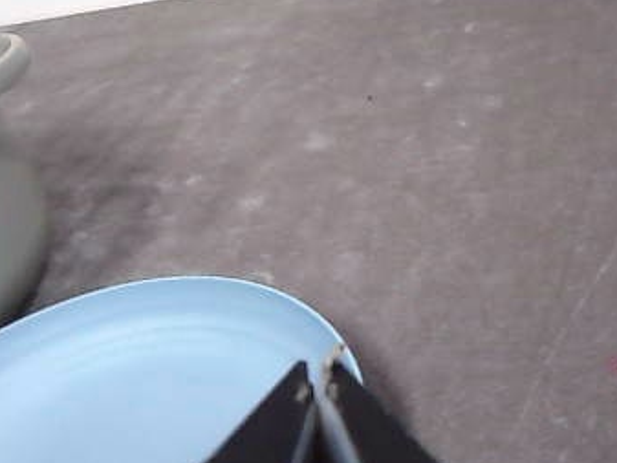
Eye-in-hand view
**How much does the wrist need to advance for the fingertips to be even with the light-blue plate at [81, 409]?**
About 6.3 inches

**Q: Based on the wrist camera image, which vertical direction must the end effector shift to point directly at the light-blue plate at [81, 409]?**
Down

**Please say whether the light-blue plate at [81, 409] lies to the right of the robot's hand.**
No

